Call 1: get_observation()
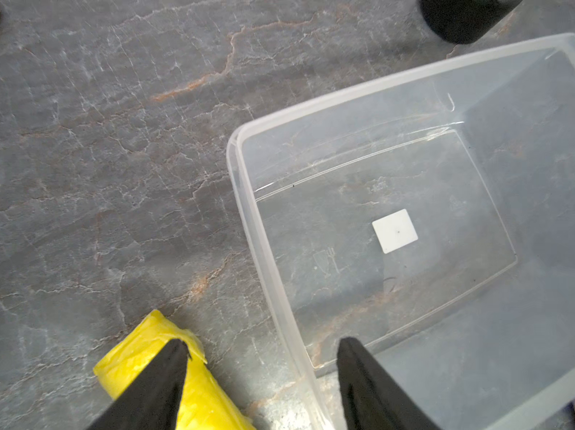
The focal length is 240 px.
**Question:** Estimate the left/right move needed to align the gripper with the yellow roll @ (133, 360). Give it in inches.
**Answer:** left: 3.0 inches

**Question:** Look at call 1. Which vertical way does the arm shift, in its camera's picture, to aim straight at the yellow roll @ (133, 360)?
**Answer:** down

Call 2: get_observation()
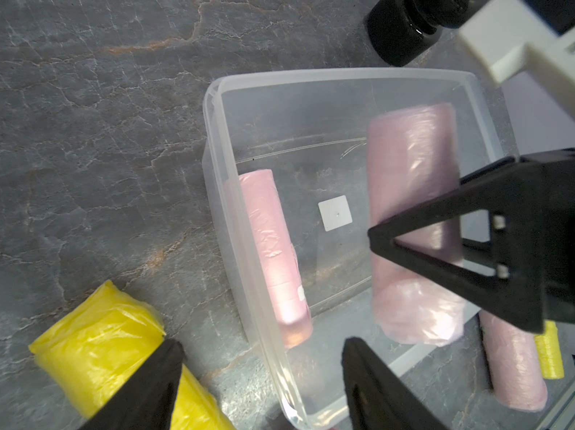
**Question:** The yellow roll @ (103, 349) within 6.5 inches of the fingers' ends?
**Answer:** yes

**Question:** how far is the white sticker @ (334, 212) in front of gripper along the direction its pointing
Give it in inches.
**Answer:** 7.1 inches

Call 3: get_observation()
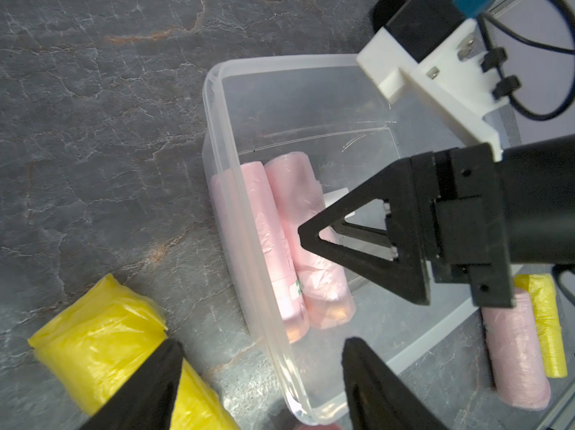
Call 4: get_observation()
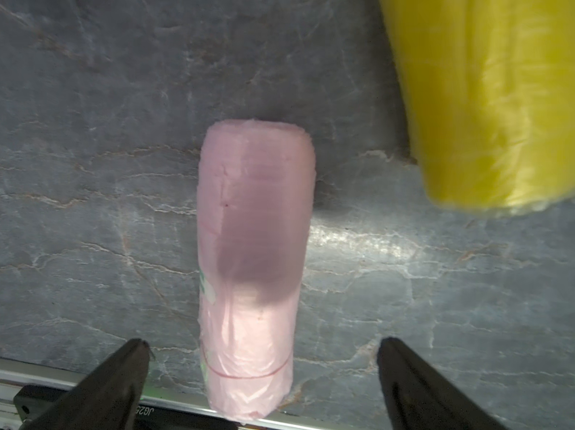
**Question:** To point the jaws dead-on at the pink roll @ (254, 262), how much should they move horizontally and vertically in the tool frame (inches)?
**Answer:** left: 0.1 inches and up: 1.2 inches

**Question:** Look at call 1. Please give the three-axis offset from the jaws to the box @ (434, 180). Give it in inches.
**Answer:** right: 7.3 inches, up: 0.1 inches and forward: 7.1 inches

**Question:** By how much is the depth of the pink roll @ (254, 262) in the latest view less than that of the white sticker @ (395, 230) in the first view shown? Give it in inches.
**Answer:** 5.7 inches

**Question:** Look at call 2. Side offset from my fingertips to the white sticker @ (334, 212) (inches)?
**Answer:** right: 3.4 inches

